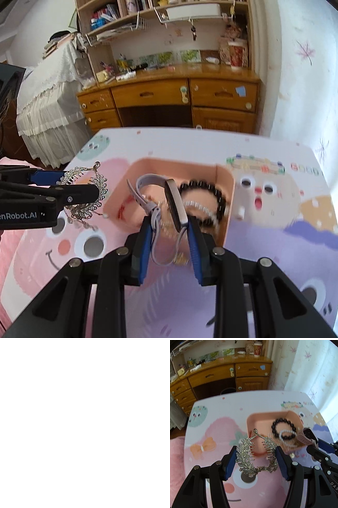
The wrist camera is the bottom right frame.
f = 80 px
The pink tray at pixel 262,415 is how far from the camera? 25.6 centimeters.
Pixel 232,481 is how far from the camera? 17.5 centimeters.
The silver rhinestone leaf hair clip at pixel 244,455 is how far from the camera? 11.0 centimeters.
Pixel 250,389 is how far from the camera? 82.7 centimeters.
